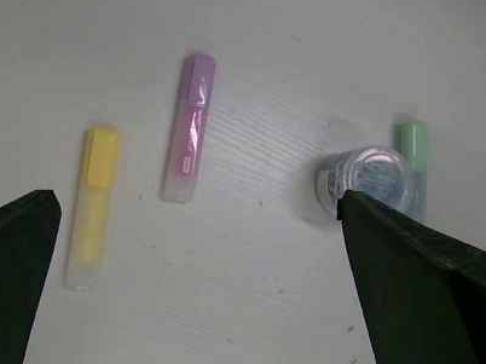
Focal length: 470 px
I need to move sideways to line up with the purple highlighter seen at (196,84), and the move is 1 cm to the left.
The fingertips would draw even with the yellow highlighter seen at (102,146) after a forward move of 14 cm.
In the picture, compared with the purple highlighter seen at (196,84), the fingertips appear lower.
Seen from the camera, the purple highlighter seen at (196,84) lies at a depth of 37 cm.
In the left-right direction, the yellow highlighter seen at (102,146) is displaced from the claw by 8 cm to the left.
